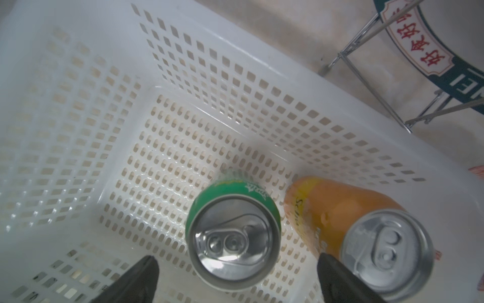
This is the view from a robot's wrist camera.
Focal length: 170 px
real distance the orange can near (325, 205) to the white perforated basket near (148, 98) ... 8.4 inches
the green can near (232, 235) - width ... 2.3 inches
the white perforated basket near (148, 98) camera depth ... 8.0 inches
